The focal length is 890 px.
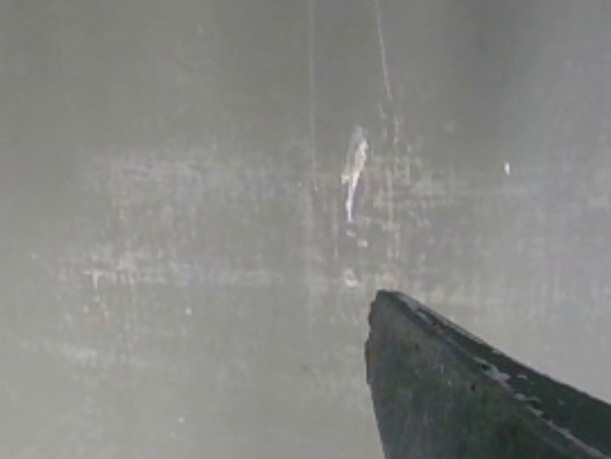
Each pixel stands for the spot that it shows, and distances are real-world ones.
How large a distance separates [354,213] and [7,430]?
0.151 m

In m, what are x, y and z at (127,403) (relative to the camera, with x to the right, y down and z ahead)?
(-0.058, 0.057, 0.287)

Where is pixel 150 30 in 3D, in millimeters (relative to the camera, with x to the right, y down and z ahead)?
(-44, -56, 244)

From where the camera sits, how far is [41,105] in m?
0.261

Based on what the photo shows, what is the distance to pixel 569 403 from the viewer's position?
104 millimetres

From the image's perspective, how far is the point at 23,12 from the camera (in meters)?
0.252

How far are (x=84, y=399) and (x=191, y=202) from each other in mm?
83

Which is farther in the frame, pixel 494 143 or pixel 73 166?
pixel 73 166

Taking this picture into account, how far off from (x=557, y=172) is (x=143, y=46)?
0.114m

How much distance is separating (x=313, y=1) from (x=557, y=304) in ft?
0.327

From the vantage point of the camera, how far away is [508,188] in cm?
23.5

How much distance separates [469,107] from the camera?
0.231 meters

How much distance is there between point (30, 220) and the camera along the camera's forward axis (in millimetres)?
275

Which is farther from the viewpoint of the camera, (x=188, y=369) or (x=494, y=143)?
(x=188, y=369)

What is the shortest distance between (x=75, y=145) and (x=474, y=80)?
116 mm

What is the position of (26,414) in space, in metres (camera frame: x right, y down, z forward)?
(-0.097, 0.065, 0.300)

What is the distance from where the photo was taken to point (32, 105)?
0.261m

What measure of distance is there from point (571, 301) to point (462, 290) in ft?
0.086

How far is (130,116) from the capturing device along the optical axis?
25.4 cm

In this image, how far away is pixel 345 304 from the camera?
0.256m
